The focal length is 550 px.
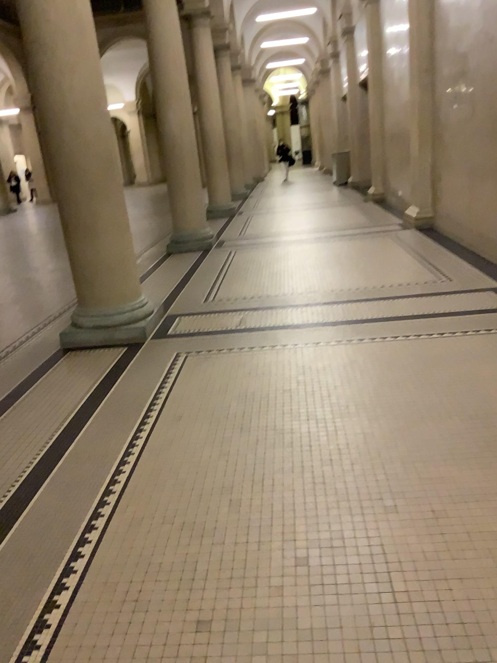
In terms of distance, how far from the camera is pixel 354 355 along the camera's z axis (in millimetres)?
3715

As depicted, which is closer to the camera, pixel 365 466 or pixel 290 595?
pixel 290 595

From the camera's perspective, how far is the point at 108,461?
270 cm

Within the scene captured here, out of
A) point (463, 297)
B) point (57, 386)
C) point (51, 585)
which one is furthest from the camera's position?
point (463, 297)

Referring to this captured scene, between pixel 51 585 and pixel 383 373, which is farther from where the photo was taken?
pixel 383 373

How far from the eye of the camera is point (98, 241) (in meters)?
4.39

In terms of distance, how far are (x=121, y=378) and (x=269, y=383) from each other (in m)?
1.03

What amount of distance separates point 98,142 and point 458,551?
3681 mm

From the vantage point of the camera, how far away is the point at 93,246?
4.41 meters

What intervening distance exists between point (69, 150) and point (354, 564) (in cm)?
360

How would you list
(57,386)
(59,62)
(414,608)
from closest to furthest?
1. (414,608)
2. (57,386)
3. (59,62)

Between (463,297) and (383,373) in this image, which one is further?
(463,297)

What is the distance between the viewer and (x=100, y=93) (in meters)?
4.17

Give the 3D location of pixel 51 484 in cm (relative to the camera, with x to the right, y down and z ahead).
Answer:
(-91, 74, 255)

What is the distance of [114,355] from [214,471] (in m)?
1.93

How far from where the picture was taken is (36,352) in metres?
4.41

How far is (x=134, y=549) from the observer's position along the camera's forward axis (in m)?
2.07

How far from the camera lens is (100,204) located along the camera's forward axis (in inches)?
170

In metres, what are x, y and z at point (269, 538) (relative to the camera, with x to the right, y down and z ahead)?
(0.08, 0.80, 2.05)

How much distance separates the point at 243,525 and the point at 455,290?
136 inches

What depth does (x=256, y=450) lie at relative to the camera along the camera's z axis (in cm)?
267

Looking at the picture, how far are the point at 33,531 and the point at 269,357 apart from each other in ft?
6.49

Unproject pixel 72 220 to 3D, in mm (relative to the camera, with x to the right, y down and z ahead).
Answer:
(-1404, -835, 4418)
